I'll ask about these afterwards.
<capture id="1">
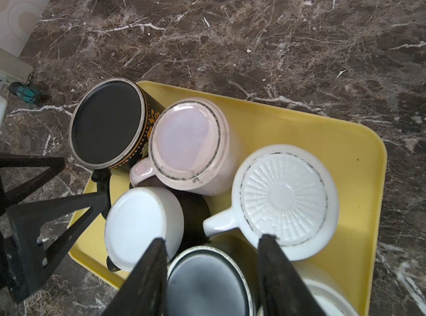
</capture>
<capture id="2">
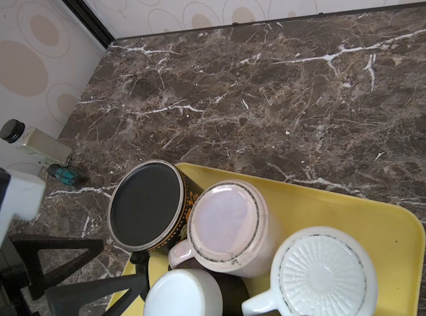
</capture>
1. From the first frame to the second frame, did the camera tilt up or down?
up
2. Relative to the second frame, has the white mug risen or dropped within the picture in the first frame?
risen
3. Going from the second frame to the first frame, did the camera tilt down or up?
down
